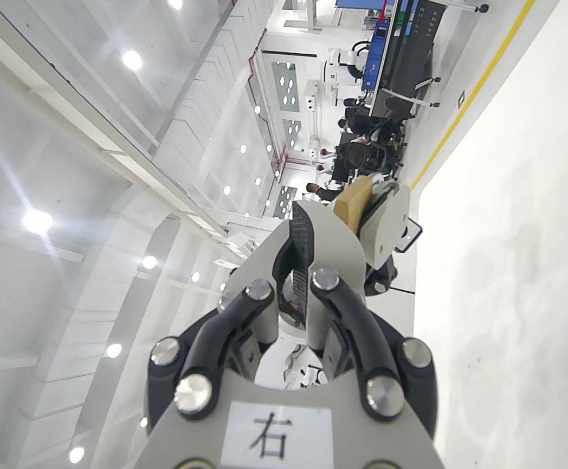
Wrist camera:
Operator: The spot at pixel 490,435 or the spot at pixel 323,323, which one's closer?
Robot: The spot at pixel 323,323
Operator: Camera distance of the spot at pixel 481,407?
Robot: 28.5 centimeters
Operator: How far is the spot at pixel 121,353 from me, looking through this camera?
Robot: 350.3 centimeters
